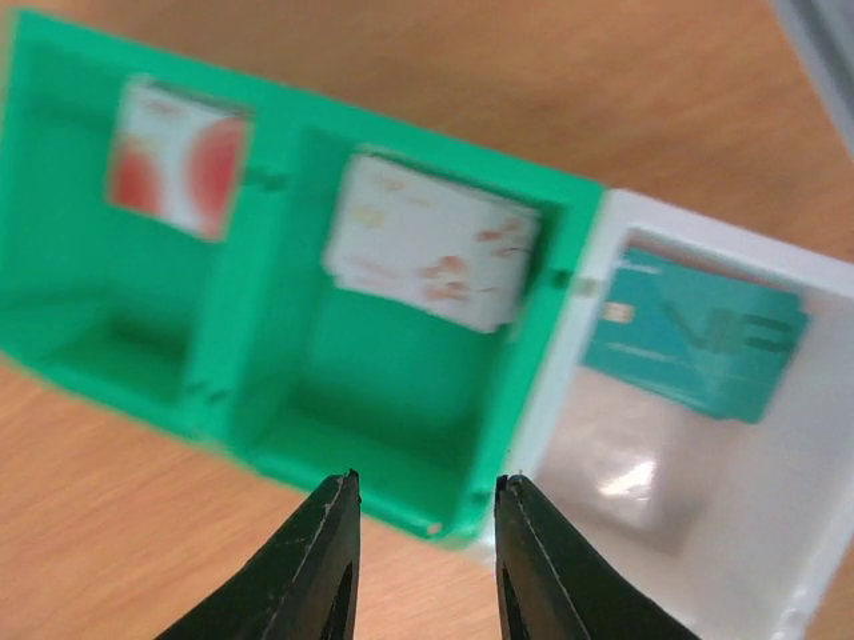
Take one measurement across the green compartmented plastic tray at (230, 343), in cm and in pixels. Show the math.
Real size ~ 14.4 cm
Edges: (203, 441), (312, 95)
Apparent size = sqrt((312 - 203)**2 + (441 - 95)**2) = 363 px
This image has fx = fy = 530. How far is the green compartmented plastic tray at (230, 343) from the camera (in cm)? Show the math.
Depth = focal length * real size / apparent size = 530 * 14.4 / 363 = 21.0 cm
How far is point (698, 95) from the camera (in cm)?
23.8
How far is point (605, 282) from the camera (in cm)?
18.1
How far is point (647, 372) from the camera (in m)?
0.24
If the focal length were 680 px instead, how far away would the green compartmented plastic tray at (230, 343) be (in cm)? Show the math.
Depth = focal length * real size / apparent size = 680 * 14.4 / 363 = 27.0 cm
